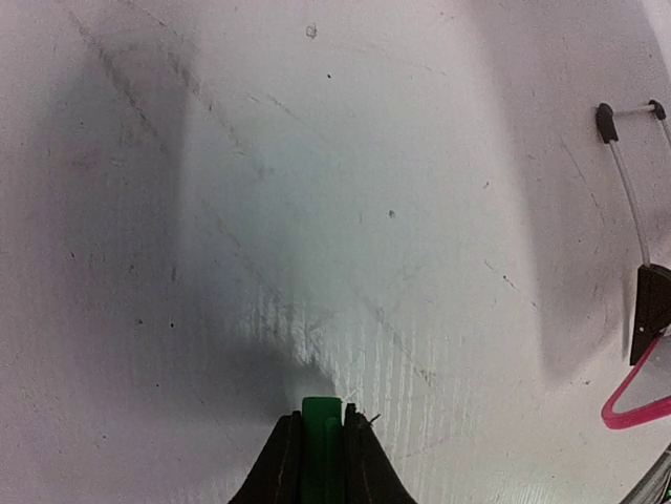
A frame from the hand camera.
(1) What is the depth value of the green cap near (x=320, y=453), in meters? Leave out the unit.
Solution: 0.072
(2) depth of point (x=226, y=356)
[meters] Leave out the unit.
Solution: 0.095
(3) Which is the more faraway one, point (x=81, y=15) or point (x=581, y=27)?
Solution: point (x=581, y=27)
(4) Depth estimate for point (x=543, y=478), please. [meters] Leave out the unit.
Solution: 0.150
